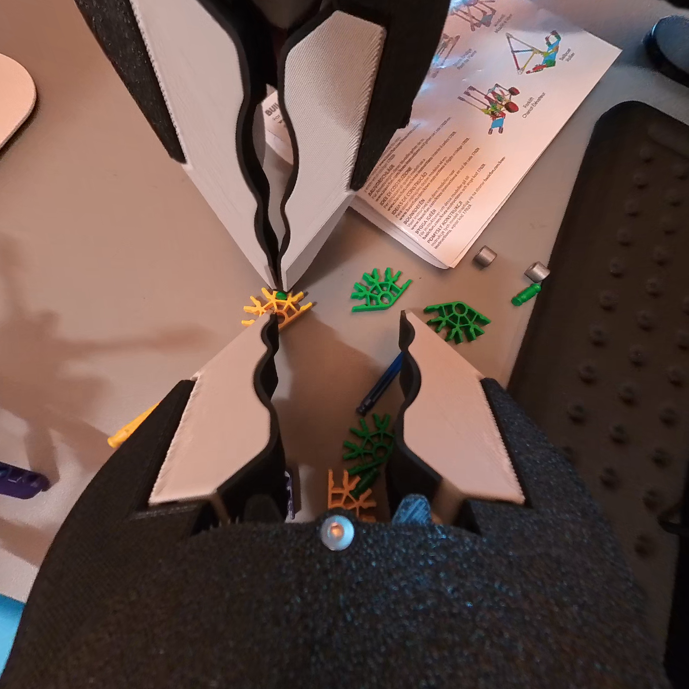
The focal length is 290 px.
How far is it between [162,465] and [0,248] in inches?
7.07

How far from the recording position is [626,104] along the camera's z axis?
195 millimetres

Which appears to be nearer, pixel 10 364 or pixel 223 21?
pixel 223 21

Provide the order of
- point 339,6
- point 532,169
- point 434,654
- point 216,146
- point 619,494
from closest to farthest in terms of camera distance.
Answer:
1. point 434,654
2. point 339,6
3. point 216,146
4. point 619,494
5. point 532,169

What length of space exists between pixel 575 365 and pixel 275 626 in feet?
0.566

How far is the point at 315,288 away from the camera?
16.6cm

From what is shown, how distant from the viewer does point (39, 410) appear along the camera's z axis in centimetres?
14.0

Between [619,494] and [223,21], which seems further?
[619,494]

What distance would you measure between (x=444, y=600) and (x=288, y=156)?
208mm

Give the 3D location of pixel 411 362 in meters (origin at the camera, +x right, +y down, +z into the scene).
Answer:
(0.023, 0.006, 0.101)

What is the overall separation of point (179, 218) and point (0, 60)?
139 millimetres

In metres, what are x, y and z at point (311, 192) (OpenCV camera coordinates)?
(-0.012, -0.054, 0.105)

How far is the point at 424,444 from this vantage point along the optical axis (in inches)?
2.80

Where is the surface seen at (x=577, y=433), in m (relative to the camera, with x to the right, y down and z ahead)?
(0.115, 0.044, 0.145)

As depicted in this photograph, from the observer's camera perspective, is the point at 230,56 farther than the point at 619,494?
No

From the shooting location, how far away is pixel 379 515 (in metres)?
0.147

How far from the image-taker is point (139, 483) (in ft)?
0.206

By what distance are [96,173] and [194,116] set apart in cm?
12.4

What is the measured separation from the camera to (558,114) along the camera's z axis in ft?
0.584

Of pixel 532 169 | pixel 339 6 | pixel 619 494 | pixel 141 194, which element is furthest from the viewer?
pixel 532 169

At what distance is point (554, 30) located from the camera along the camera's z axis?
0.630 ft

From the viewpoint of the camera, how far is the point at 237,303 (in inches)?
6.30

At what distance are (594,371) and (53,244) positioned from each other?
291 mm
